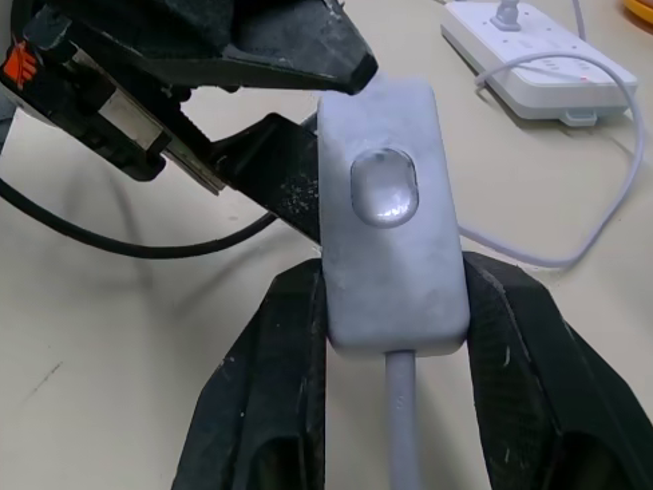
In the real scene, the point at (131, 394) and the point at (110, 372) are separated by 14 mm, point to point.
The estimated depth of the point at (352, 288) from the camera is 90 mm.
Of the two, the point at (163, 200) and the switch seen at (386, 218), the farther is the point at (163, 200).
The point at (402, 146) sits 99 mm from the camera.
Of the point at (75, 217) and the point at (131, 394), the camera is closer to the point at (131, 394).
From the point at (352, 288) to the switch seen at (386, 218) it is 14 mm.
